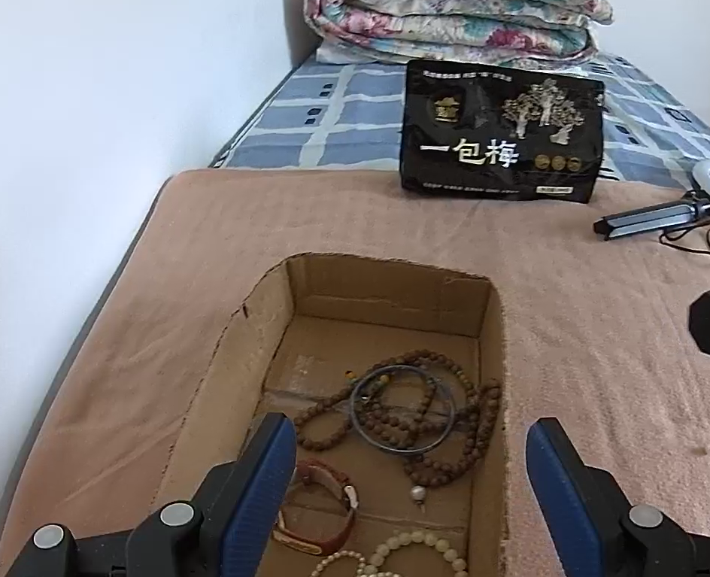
The distance between the lens and the black snack bag at pixel (499, 140) is 478 millimetres.
Going straight from the black snack bag at pixel (499, 140) to the small pearl earring at pixel (417, 495) covers 383 millimetres.
The z-distance from the camera to the red-brown strap at pixel (323, 508) is 258 millimetres.
The camera sees the small pearl earring at pixel (417, 495) at a depth of 260 millimetres.
Comparing the open cardboard box at pixel (389, 272) with the folded floral quilt at pixel (449, 4), the nearer to the camera is the open cardboard box.
Between pixel (651, 121) and pixel (490, 395), the object deeper in the scene is pixel (651, 121).
